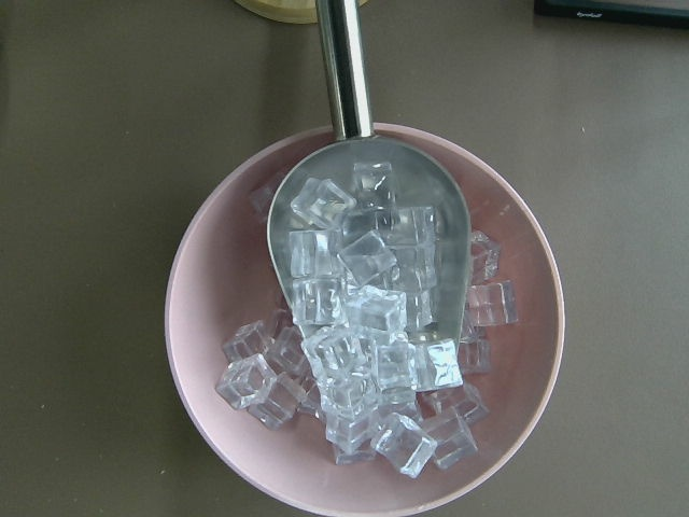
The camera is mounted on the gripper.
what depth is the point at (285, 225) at 24.8 centimetres.
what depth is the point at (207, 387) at 27.2 centimetres.
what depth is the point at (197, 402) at 25.9 centimetres.
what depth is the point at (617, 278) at 33.8 centimetres.
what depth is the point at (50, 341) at 35.1 centimetres.
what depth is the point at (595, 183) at 33.6 centimetres.
